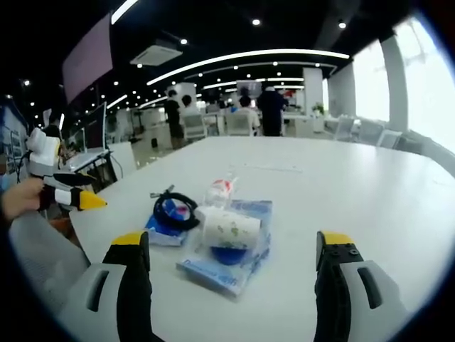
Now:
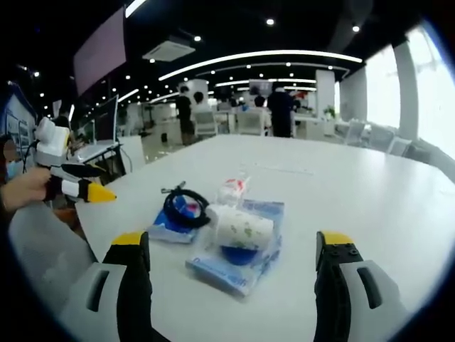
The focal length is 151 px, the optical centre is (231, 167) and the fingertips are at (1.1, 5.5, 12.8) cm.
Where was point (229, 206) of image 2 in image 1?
[217, 206]
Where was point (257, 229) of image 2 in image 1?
[243, 228]
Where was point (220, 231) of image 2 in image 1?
[207, 231]
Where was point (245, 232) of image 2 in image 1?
[232, 231]
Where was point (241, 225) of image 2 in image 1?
[227, 225]
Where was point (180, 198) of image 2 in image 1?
[170, 202]
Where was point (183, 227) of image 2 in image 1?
[173, 230]
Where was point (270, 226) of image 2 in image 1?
[257, 224]
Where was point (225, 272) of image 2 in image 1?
[215, 272]
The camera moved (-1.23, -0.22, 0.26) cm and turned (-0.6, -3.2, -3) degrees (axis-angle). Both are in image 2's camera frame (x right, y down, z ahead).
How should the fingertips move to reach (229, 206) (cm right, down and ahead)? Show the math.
Same point in image 1: (217, 206)
Lens distortion: small
Corrected for the turn = (217, 206) rotated by (0.6, 3.2, 3) degrees = (224, 204)
Disparity in x = 224 - 229 = -5 px, too small to triangulate
Depth ~ 33.2 cm
Right of the camera = (x - centre x) * depth / focal length = (229 - 231) * 33.2 / 151 = -0.4 cm
Down from the camera = (y - centre y) * depth / focal length = (206 - 167) * 33.2 / 151 = 8.6 cm
Offset = (right, down, depth) - fingertips = (-0.4, 8.6, 33.2) - (1.1, 5.5, 12.8) = (-1.5, 3.1, 20.4) cm
Is that point where the fingertips would close? no
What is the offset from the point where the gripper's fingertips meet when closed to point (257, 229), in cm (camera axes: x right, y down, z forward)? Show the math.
Same point in image 1: (243, 228)
Lens distortion: small
Corrected for the turn = (243, 228) rotated by (0.6, 3.2, 3) degrees = (248, 227)
Disparity in x = 248 - 257 = -9 px, too small to triangulate
Depth ~ 20.3 cm
Right of the camera ~ 3.7 cm
Down from the camera ~ 8.8 cm
Offset = (right, down, depth) - fingertips = (3.7, 8.8, 20.3) - (1.1, 5.5, 12.8) = (2.6, 3.3, 7.5) cm
Is that point where the fingertips would close? no
